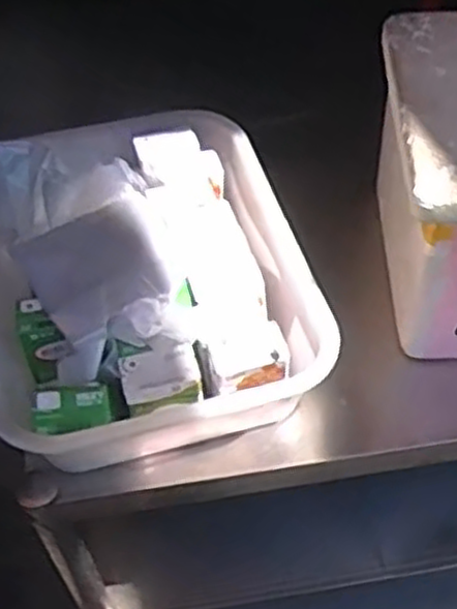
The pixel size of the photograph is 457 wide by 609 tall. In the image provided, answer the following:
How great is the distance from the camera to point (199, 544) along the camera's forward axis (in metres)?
1.05

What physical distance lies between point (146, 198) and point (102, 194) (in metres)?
0.08

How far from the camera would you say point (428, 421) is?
86.2 centimetres

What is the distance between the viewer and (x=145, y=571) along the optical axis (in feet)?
3.45

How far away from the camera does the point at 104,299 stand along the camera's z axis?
721mm

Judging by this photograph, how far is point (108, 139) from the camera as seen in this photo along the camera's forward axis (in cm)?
91.8

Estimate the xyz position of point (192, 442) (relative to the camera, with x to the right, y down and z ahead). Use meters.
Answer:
(-0.034, 0.134, 0.763)

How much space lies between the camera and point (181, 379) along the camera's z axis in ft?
2.27

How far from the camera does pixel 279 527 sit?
1.05 meters

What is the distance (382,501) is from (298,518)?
0.383 feet

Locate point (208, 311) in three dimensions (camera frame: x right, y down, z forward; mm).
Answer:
(-17, 8, 745)

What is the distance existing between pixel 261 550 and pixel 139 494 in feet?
1.17

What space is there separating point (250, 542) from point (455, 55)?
25.61 inches

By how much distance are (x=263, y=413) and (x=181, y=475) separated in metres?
0.10

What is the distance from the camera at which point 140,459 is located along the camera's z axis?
0.75 m

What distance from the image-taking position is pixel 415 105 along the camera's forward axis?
73.1 cm

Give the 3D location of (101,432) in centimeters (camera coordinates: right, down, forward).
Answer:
(-10.7, 11.0, 67.5)
